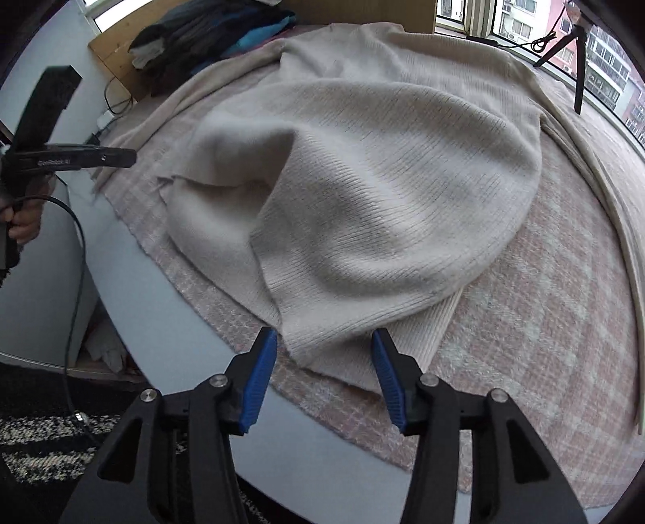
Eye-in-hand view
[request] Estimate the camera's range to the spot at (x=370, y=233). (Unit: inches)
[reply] Approx. 4.9 in.
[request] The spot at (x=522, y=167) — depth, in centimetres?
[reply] Approx. 12.2 cm.
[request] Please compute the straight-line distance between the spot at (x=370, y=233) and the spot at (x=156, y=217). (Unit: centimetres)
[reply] Approx. 19.9 cm.
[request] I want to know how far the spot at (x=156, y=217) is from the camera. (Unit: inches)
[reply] Approx. 7.7 in.
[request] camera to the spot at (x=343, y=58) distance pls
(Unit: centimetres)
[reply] Approx. 24.7 cm.
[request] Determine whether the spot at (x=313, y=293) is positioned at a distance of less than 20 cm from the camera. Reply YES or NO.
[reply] YES.
